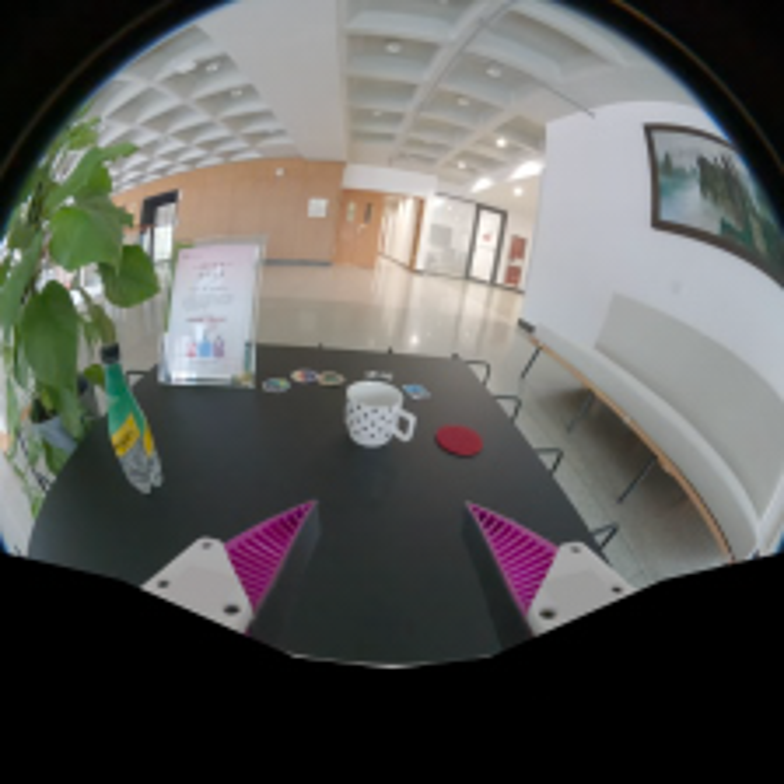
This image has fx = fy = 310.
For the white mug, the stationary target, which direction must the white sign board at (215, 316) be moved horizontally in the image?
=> right
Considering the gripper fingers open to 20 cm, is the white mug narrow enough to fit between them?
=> yes
